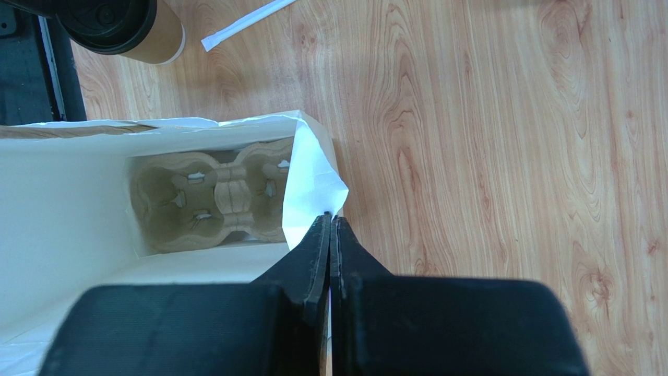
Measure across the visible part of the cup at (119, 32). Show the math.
Real size ≈ 11.4 cm
Endpoints: (67, 32), (185, 32)
Size in pixels = 185 - 67 = 118 px
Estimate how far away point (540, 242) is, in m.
0.377
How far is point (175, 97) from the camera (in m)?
0.388
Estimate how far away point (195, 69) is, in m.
0.384
